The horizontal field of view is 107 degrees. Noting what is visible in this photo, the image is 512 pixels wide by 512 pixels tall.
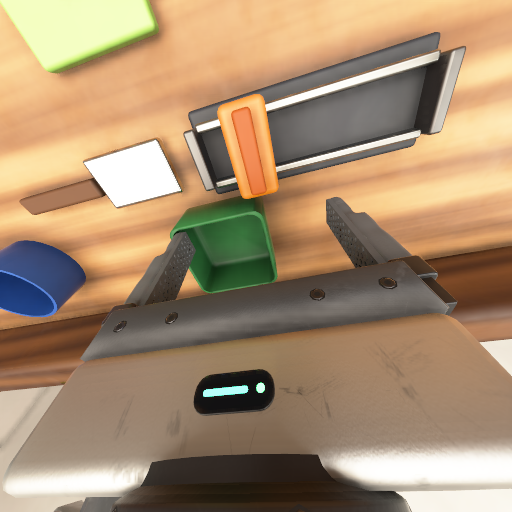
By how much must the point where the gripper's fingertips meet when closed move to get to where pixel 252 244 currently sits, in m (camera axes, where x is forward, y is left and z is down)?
(0.058, 0.003, 0.011)

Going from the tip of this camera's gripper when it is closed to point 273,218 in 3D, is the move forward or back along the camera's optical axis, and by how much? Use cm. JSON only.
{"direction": "forward", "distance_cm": 4.2}

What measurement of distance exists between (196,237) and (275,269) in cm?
9.0

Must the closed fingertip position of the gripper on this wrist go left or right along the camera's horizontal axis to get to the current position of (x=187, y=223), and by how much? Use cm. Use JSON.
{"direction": "left", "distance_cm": 5.5}

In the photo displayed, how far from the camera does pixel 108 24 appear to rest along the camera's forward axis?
10.8cm

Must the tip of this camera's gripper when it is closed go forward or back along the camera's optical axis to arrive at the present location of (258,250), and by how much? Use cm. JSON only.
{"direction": "forward", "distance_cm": 6.3}

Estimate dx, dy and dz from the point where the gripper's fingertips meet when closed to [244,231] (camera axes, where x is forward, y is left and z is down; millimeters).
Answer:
(48, 12, -3)

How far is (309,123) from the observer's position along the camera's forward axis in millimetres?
133

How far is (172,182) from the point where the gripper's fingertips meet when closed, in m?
0.083

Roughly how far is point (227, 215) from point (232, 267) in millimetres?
87

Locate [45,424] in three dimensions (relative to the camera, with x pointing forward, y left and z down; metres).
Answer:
(0.047, 0.053, 0.043)

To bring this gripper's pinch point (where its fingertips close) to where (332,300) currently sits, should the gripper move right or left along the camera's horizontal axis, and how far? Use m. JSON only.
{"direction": "right", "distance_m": 0.024}

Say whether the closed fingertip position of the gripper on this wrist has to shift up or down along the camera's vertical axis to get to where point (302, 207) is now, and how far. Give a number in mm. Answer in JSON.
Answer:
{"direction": "up", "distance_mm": 25}

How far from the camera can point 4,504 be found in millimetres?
1249

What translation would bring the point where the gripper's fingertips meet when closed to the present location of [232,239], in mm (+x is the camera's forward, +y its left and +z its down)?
(54, 25, 5)

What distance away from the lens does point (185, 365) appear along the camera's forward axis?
0.166ft

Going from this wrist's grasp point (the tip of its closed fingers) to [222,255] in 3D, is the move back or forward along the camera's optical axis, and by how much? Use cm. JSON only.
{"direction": "forward", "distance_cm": 6.8}

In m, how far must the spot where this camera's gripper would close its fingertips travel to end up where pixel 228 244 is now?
0.067

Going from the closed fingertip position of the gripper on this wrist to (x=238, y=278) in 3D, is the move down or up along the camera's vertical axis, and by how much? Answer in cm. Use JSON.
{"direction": "down", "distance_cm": 4.8}

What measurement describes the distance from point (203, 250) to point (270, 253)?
8.4 cm
